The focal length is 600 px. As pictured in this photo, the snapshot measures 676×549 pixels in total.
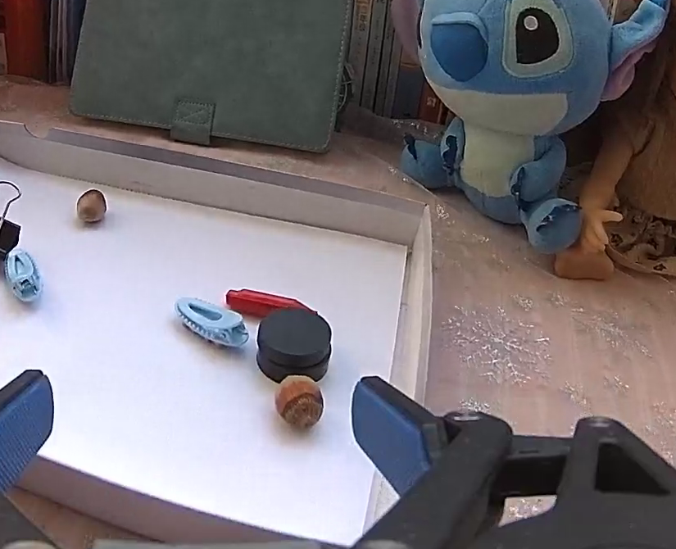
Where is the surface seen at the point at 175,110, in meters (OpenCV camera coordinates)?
(-0.121, -0.125, 0.439)

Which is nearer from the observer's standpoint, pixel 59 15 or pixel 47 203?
pixel 47 203

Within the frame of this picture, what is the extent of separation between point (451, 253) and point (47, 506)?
10.89 inches

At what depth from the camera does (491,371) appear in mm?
303

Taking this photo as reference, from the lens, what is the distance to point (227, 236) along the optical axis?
349mm

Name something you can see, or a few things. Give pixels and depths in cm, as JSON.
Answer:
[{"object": "hazelnut", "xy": [300, 406], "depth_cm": 24.3}]

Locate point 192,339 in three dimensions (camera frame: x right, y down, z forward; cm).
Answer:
(-6.8, 3.1, 28.0)

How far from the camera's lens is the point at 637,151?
39.0cm

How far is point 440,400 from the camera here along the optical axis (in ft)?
0.93

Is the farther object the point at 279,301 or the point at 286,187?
the point at 286,187

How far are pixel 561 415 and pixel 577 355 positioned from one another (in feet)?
0.17

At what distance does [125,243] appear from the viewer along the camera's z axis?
327 mm

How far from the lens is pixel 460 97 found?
1.244 ft

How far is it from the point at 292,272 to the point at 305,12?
217 millimetres

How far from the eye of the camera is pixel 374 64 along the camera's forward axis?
0.51 metres

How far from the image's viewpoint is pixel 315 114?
0.44 m

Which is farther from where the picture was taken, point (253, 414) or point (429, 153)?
point (429, 153)
